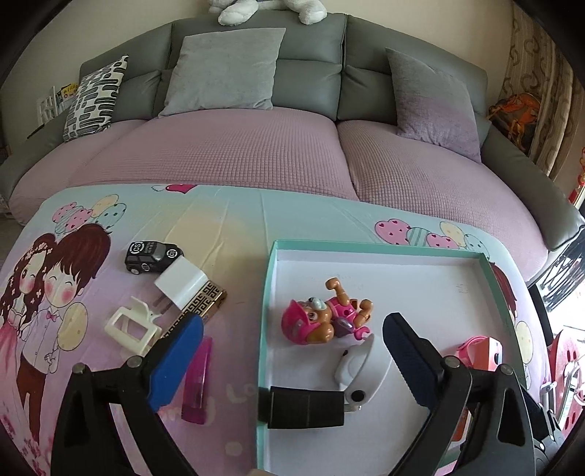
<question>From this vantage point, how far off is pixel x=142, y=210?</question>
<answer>Around 27.7 cm.</answer>
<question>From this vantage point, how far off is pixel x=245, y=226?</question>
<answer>Around 27.1 cm.</answer>
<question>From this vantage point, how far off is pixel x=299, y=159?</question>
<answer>Around 41.8 cm.</answer>
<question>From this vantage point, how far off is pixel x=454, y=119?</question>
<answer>Around 54.2 cm.</answer>
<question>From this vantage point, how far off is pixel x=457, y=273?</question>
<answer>Around 24.3 cm.</answer>
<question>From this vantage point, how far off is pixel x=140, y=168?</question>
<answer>Around 37.6 cm.</answer>
